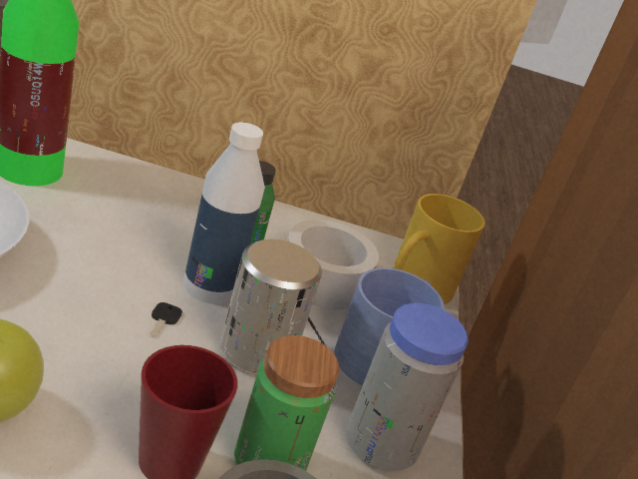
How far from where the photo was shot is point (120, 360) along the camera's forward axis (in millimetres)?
723

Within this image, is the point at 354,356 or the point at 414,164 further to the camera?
the point at 414,164

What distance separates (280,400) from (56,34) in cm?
47.3

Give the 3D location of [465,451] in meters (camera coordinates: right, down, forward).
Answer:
(0.174, 0.252, 0.961)

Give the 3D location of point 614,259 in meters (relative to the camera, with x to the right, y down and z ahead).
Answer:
(0.250, 0.017, 0.682)

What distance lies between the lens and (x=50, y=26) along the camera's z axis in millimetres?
825

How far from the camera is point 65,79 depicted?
0.87 m

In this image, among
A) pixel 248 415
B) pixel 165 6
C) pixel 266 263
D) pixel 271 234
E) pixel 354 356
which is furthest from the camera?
pixel 165 6

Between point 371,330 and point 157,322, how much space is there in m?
0.20

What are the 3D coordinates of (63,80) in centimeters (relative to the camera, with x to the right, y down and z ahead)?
(-27.5, -17.1, 86.9)

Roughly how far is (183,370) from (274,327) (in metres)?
0.11

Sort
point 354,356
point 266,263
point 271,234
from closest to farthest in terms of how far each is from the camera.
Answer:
point 266,263, point 354,356, point 271,234

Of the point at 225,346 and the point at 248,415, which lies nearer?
the point at 248,415

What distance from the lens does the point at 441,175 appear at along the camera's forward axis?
4.015ft

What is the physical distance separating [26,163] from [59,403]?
1.125 feet

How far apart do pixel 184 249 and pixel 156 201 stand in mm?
100

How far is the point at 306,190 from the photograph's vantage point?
126.7cm

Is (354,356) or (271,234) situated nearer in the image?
(354,356)

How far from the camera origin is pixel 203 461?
0.63 metres

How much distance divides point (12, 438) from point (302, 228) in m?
0.39

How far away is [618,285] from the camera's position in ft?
2.16

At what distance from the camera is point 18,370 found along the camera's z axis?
1.964 ft

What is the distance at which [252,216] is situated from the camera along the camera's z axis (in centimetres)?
78.4
